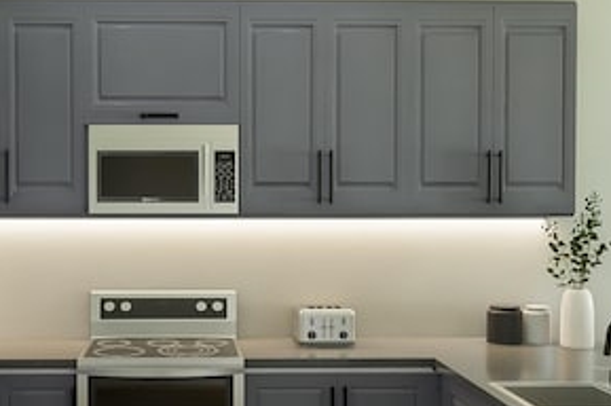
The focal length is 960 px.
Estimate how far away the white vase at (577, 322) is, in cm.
420.7
